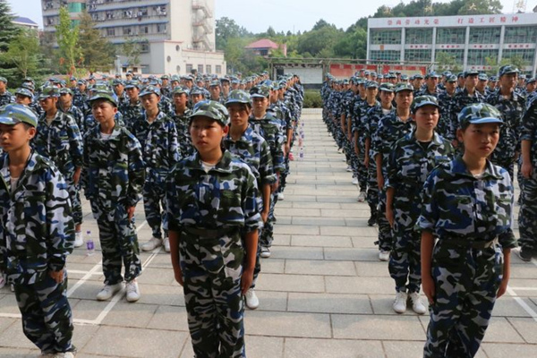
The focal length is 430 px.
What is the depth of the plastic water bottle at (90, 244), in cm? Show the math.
Opposite edges: (88, 230), (91, 254)
Physical size ~ 33.2 cm
Size in the image = sqrt((91 - 88)**2 + (254 - 230)**2) = 24 px
Depth = focal length * physical size / size in the image = 430 * 33.2 / 24 = 594.8 cm
